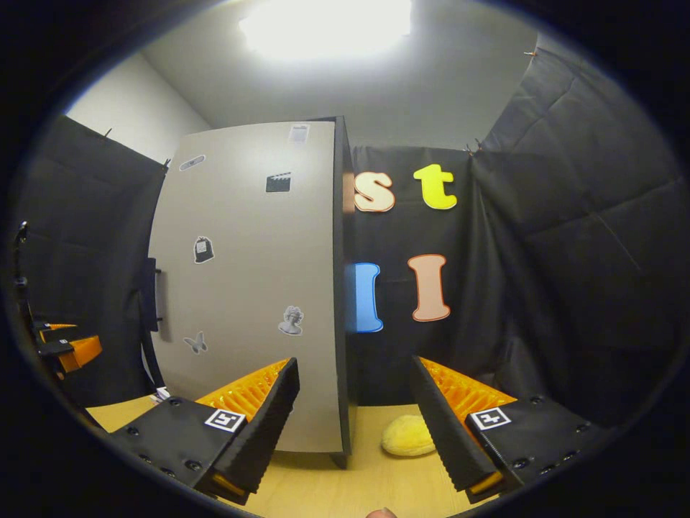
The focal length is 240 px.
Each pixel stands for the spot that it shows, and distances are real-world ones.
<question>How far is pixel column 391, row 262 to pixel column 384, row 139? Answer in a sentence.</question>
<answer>I get 30 inches.</answer>
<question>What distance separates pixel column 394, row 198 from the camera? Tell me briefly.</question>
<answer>Close to 39 inches.</answer>
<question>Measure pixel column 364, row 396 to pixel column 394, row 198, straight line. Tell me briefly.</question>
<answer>Approximately 39 inches.</answer>
